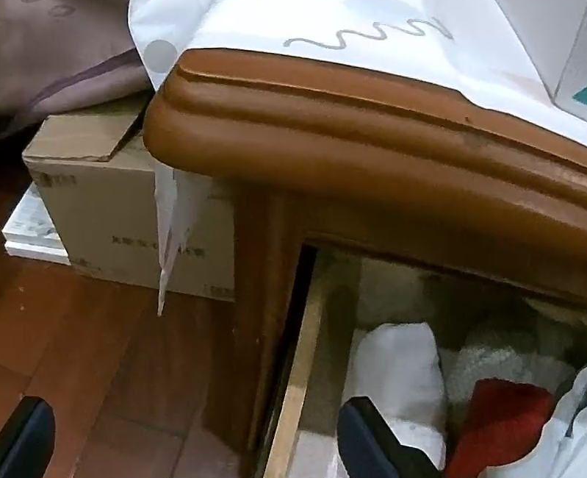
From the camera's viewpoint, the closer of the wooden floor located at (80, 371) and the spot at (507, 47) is the spot at (507, 47).
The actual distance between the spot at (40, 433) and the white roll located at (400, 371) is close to 20.9 centimetres.
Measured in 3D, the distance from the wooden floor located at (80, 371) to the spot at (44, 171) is 26.8 centimetres.
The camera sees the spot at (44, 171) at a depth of 45.3 centimetres.
